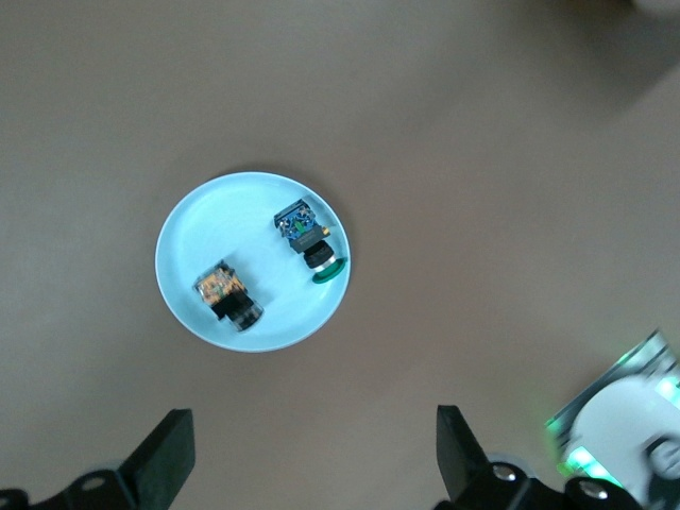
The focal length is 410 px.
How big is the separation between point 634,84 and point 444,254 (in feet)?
0.868

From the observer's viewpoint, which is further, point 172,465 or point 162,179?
point 162,179

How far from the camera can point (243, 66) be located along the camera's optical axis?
35.6 centimetres

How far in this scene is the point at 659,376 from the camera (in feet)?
1.843

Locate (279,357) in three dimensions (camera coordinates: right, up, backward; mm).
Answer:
(-70, -108, -455)

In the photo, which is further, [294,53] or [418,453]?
[418,453]

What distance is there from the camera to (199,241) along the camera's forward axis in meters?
0.396

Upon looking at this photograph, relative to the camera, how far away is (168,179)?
0.375 m

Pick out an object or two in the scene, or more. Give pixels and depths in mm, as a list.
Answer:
- pale blue round plate [181,286]: 404 mm
- blue-bodied switch [308,241]: 387 mm

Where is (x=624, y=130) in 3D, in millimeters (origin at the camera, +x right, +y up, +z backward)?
(304, 140, -442)

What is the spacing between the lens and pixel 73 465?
451mm

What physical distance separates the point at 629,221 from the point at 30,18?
619 mm

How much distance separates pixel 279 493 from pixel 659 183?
0.590 meters

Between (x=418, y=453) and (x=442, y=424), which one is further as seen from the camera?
(x=418, y=453)

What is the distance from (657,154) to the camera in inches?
18.08

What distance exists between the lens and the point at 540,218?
45.8 cm

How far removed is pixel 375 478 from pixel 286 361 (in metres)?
0.219

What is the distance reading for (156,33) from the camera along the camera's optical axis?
336mm
